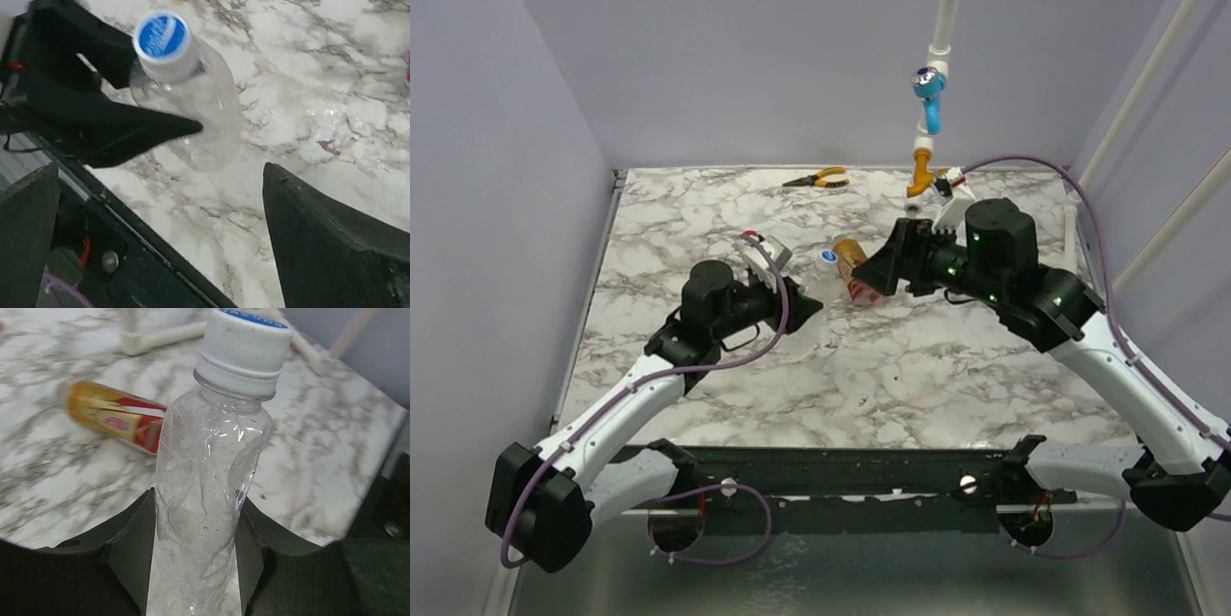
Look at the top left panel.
The breadth of the white cap at x=163, y=38 is about 3.0 cm.
